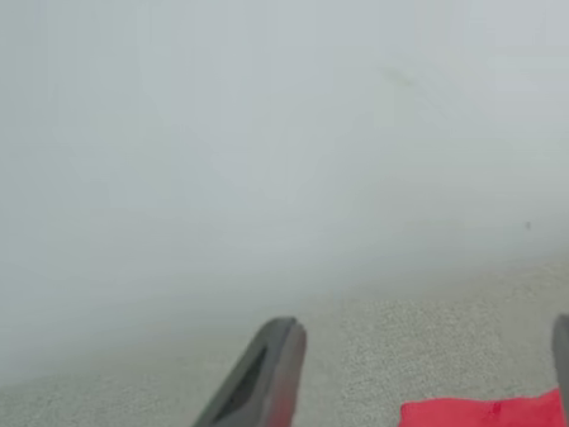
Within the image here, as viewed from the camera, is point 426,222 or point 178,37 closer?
point 178,37

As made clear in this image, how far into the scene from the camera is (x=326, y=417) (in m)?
0.324

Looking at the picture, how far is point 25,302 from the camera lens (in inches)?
23.28

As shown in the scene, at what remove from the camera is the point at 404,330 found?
380 mm

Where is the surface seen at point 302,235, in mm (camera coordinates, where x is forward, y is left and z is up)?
(593, -19, -21)

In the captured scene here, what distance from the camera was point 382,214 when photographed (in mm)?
595

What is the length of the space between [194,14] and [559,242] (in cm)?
42.8

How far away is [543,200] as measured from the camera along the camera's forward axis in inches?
24.09

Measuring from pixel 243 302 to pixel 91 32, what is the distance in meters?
0.268

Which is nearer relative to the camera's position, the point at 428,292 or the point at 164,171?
the point at 428,292

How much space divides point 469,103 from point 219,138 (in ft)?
0.724

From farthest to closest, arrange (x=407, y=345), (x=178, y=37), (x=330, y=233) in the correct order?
(x=330, y=233) > (x=178, y=37) > (x=407, y=345)

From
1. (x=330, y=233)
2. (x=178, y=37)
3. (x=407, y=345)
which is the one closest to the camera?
(x=407, y=345)

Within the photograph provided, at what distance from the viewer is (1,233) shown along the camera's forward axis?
557 mm

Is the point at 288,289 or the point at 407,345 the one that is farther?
the point at 288,289

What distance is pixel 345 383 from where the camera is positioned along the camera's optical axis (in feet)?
1.132

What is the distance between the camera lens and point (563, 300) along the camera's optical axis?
0.373 meters

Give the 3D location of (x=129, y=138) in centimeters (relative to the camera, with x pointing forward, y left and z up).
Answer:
(53.3, 11.8, 5.7)

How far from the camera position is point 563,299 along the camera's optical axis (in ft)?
1.225

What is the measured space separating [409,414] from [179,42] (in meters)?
0.338

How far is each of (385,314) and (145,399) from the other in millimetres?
154

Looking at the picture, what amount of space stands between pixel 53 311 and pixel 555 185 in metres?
0.496

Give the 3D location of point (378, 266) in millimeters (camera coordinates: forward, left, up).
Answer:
(622, -95, -53)
